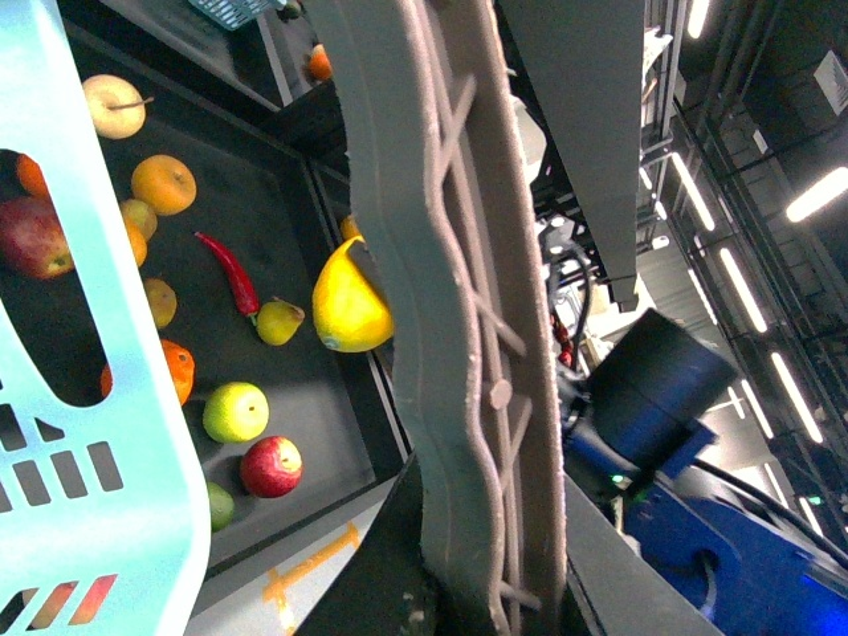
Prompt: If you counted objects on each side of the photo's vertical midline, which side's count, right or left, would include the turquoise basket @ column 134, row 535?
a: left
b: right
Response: a: left

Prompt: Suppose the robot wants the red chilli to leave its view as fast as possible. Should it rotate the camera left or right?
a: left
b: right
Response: b: right

